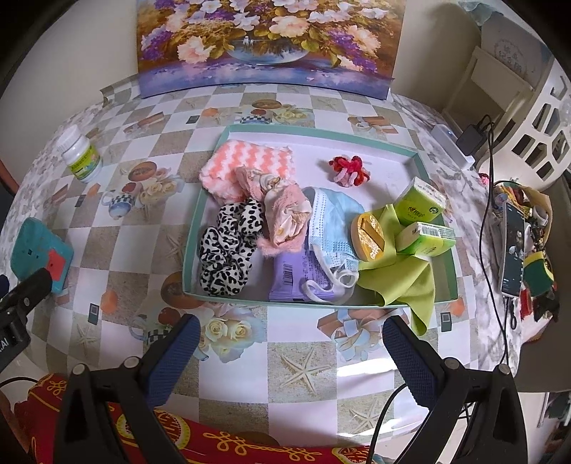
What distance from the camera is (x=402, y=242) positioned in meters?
0.224

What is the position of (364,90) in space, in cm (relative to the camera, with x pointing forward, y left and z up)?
(37.9, -17.0, 36.7)

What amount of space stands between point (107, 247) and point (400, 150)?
44.1 cm

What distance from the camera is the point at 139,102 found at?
34.5 centimetres

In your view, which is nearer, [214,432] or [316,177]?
[214,432]

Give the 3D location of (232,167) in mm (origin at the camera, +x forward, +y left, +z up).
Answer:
(216, 60, 88)

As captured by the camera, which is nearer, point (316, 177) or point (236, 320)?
point (236, 320)

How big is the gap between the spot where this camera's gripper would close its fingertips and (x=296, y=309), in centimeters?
8.3

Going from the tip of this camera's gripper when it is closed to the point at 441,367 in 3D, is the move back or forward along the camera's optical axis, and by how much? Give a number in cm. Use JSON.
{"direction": "back", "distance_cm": 6.9}

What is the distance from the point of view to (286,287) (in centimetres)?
19.0

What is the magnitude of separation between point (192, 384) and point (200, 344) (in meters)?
0.044

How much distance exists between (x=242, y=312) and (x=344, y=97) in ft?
1.470

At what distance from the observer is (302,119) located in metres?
0.322

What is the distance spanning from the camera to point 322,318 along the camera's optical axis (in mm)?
208

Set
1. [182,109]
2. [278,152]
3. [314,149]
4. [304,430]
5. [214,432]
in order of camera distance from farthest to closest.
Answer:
[182,109] > [314,149] > [278,152] > [304,430] > [214,432]

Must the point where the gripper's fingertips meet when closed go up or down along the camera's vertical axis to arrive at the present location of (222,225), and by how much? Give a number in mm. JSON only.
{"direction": "up", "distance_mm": 60}

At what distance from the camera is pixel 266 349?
19.2 centimetres

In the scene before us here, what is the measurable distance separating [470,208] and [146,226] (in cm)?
51.4

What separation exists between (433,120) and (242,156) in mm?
516

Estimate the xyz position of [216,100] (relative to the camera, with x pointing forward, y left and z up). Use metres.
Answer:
(0.337, 0.141, 0.293)

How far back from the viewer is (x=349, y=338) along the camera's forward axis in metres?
0.202

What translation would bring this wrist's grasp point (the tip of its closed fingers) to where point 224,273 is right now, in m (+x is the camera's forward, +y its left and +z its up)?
(0.056, 0.058, 0.017)

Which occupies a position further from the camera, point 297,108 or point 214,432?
point 297,108

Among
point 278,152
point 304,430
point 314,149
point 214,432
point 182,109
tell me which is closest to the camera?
point 214,432

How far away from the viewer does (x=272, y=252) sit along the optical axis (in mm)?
176

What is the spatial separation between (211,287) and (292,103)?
352 mm

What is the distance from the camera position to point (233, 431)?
0.153 meters
